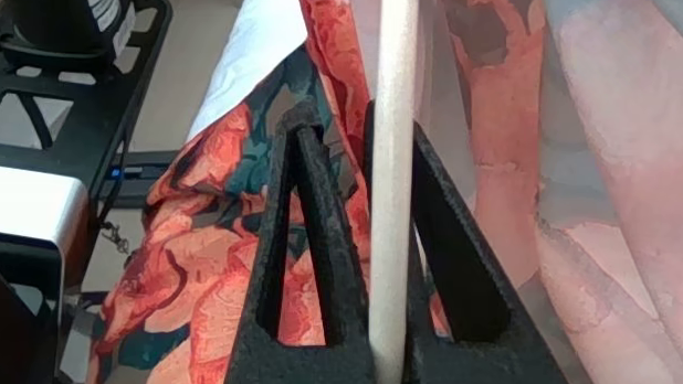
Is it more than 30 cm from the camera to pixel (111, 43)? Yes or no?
yes
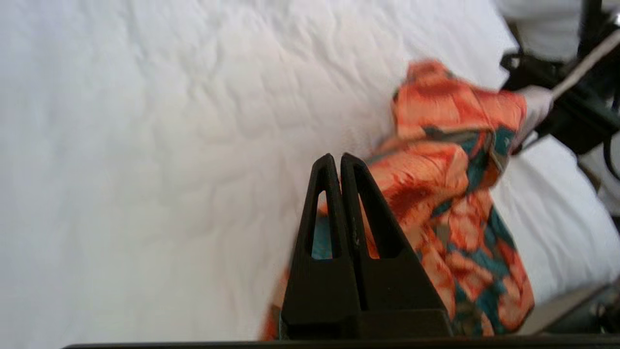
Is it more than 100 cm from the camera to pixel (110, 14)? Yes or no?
no
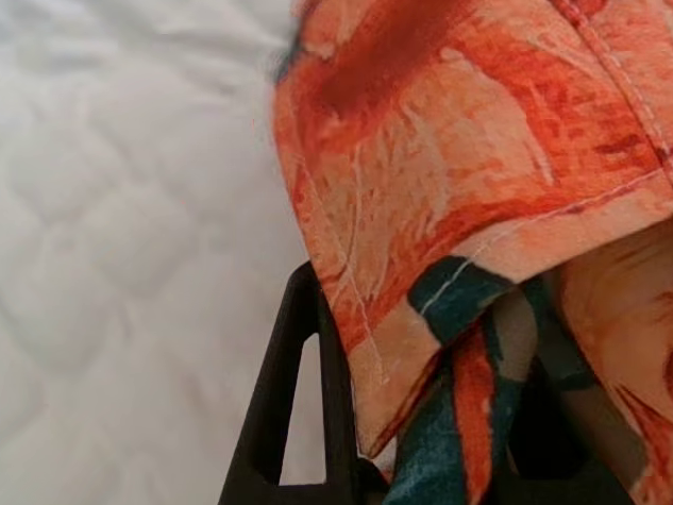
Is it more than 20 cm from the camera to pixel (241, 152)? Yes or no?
yes
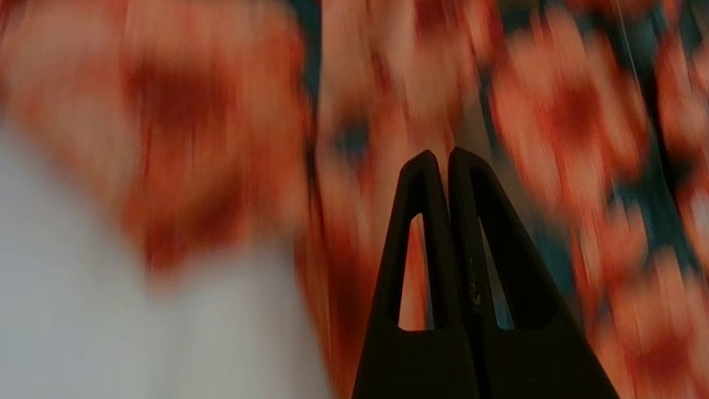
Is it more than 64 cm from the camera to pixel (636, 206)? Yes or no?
no
